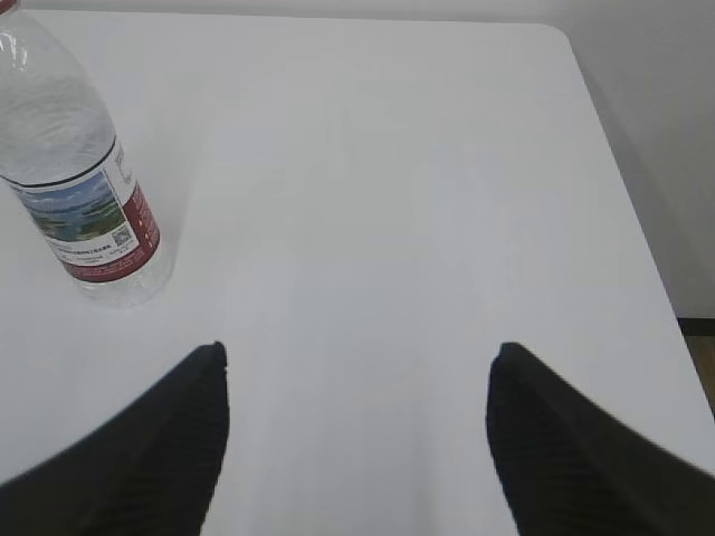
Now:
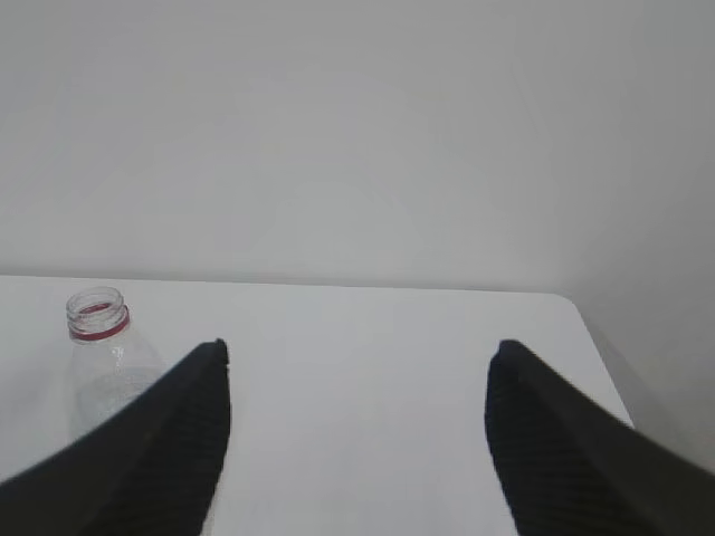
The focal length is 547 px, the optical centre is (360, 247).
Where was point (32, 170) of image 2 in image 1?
out of view
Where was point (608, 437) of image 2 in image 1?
on the gripper
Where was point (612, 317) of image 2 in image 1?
[603, 58]
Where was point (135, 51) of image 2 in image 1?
out of view
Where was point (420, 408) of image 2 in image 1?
[389, 149]
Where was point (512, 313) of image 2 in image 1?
[495, 50]
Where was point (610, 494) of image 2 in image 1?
on the gripper
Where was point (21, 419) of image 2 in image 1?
out of view
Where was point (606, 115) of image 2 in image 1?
out of view
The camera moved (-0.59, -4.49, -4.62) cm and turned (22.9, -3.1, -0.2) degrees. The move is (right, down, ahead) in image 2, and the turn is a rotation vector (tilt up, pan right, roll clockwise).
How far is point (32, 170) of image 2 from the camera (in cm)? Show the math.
In image 1: out of view, so can't triangulate
Estimated depth ≈ 63.2 cm
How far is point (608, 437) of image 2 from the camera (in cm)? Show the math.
In image 1: it moves with the camera, so can't triangulate
Estimated depth ≈ 8.1 cm
